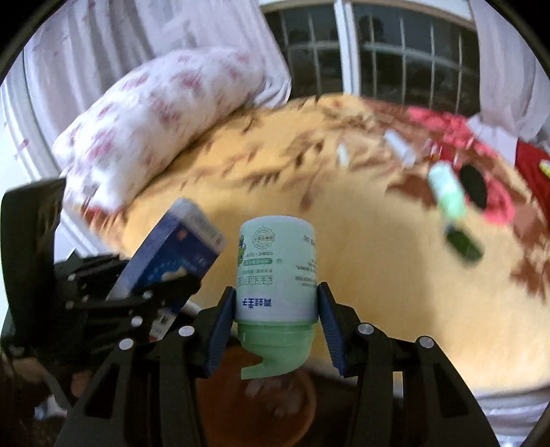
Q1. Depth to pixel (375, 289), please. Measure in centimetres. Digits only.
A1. 17.0

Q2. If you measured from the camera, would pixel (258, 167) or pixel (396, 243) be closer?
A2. pixel (396, 243)

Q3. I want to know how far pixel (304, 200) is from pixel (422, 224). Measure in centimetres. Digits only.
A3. 17.0

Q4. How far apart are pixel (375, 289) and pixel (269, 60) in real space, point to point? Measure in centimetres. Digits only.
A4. 74.6

